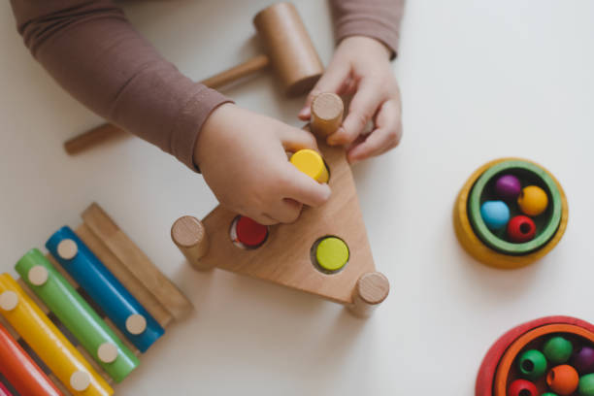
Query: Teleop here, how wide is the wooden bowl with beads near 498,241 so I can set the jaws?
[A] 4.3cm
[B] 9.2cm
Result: [B] 9.2cm
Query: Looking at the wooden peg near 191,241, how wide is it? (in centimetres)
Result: 2.3cm
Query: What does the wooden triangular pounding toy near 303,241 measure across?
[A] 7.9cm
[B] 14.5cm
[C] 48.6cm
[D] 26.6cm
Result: [B] 14.5cm
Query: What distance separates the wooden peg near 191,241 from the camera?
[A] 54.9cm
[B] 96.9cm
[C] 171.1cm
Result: [A] 54.9cm
